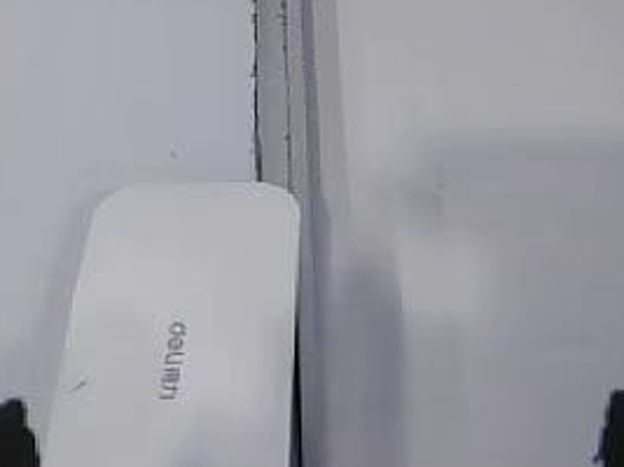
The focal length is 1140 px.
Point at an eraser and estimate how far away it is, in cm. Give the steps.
Position in the image: (171, 444)
Edges: (52, 406), (292, 417)
Span in pixels = sqrt((292 - 52)^2 + (417 - 406)^2) = 240 px
Physical span: about 6.0 cm
Depth = focal length * physical span / span in pixels = 1140 * 6.0 / 240 = 28.5 cm
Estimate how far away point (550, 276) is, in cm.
35.6
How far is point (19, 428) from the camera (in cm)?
11.2
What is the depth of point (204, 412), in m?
0.283
